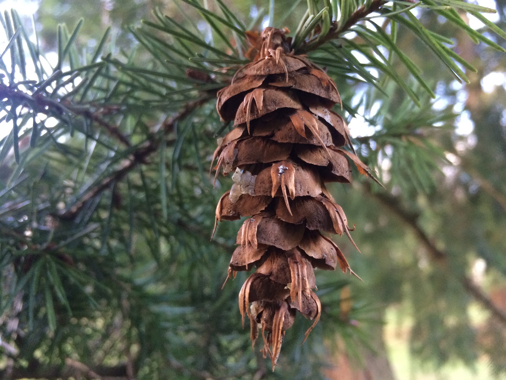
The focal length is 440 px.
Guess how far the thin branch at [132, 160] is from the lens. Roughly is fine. About 0.13 m.
